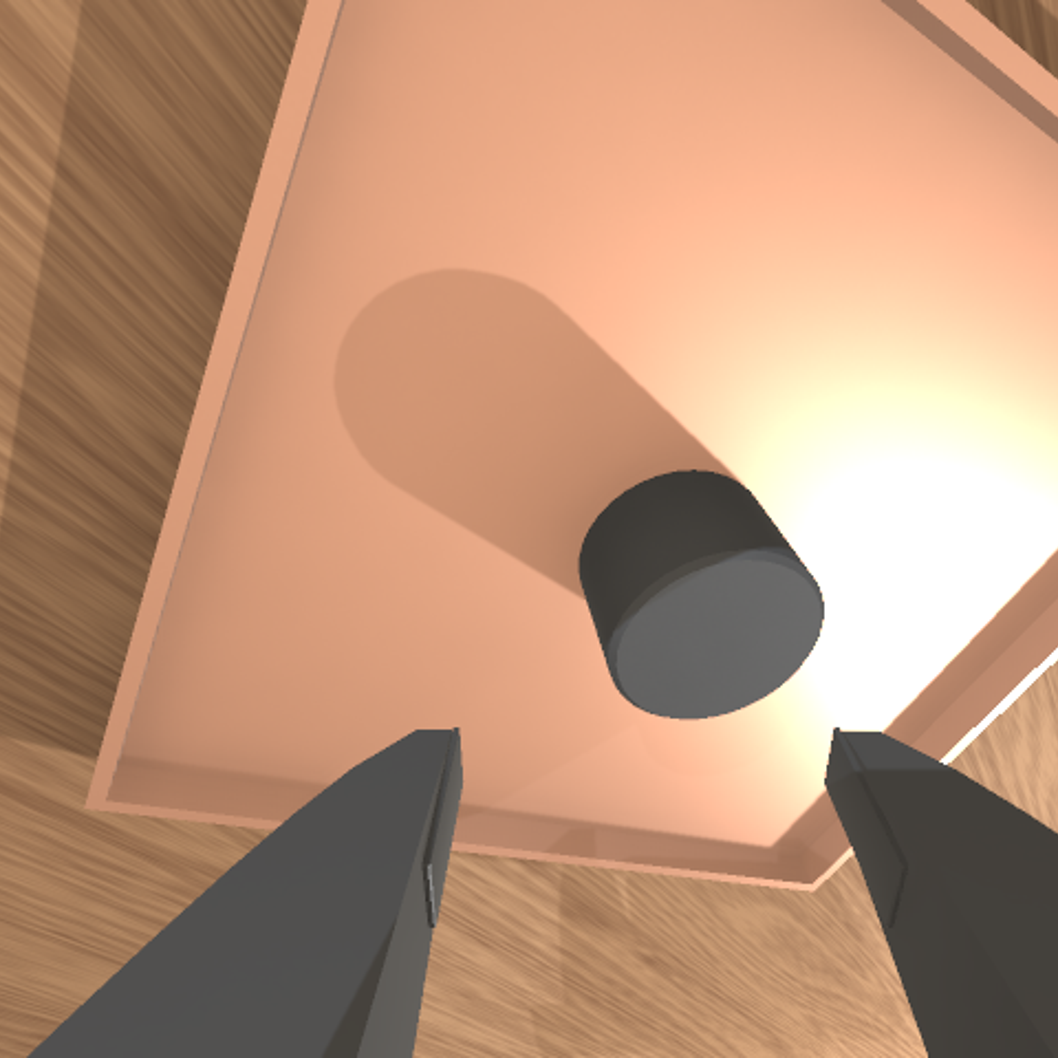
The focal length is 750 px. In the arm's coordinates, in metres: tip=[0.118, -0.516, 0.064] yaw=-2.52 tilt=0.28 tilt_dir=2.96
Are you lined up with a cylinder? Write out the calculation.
Cylinder: pixel (697, 596)
Where the gripper would land: (566, 518)
Offset right in the picture: about 0.017 m
Offset up in the picture: about 0.001 m
Picture right, in the arm's axes = (cos(yaw), sin(yaw)) = (cos(-2.52), sin(-2.52)) = (-0.813, -0.582)
Picture up, in the arm's axes = (-sin(yaw), cos(yaw)) = (0.582, -0.813)
Move = offset right * picture right + offset up * picture up = 0.017 * (-0.813, -0.582) + 0.001 * (0.582, -0.813) = (-0.013, -0.011) m
Target = tip + move = (0.118, -0.516) + (-0.013, -0.011) = (0.105, -0.527) m
Distance to move = sqrt((-0.013)^2 + (-0.011)^2) = 0.017 m
Lined up (within 0.02 m)? 0.017 < 0.02, so yes
